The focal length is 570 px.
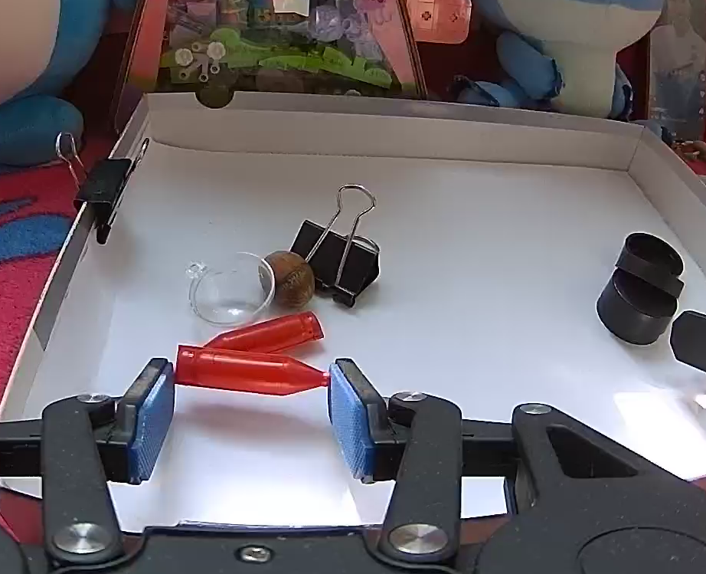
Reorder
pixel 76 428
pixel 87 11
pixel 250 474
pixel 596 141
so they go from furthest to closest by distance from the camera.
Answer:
1. pixel 596 141
2. pixel 87 11
3. pixel 250 474
4. pixel 76 428

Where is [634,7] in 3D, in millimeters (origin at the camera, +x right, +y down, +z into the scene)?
(171, -154, 275)

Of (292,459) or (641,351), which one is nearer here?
(292,459)

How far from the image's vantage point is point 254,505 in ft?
0.495

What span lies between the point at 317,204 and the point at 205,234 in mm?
56

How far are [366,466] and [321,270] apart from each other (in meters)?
0.118

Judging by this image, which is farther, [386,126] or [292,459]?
[386,126]

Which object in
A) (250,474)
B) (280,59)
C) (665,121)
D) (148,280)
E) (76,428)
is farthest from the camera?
(665,121)

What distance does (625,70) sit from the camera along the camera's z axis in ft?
1.253

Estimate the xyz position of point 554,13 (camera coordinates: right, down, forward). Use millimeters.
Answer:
(118, -147, 279)

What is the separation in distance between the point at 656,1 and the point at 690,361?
0.224 meters

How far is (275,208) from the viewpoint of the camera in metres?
0.255

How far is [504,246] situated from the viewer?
0.258 metres

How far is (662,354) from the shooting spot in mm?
218

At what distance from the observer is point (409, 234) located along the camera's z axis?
255 mm

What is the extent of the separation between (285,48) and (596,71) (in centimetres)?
18.9

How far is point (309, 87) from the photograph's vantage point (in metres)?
0.297

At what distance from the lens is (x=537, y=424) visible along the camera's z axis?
97mm

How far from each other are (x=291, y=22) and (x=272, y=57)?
0.022m

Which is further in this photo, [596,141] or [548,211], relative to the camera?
[596,141]

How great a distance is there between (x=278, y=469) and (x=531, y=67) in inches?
10.40

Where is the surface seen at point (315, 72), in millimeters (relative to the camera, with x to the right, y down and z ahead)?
(-18, -115, 294)

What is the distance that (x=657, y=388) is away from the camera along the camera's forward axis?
0.670 ft
